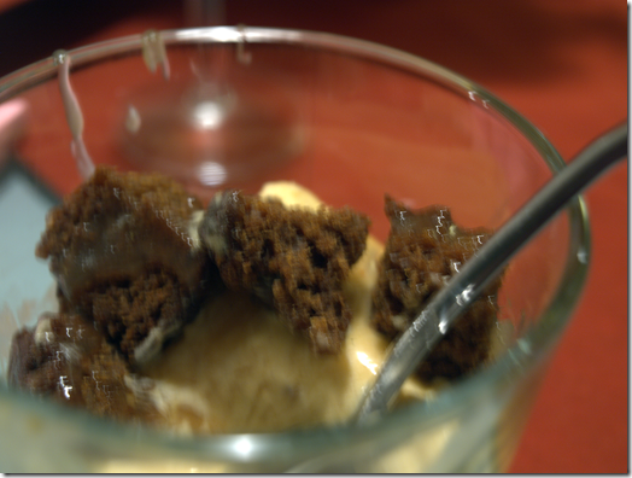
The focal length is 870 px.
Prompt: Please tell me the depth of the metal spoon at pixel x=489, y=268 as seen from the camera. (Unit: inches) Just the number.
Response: 4.7

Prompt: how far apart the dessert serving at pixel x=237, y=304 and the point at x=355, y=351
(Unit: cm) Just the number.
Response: 1.9

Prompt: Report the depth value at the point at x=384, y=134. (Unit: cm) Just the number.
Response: 16.5

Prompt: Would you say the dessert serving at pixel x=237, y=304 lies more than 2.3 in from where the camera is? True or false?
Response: true

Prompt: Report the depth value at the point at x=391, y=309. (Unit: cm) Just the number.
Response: 13.2

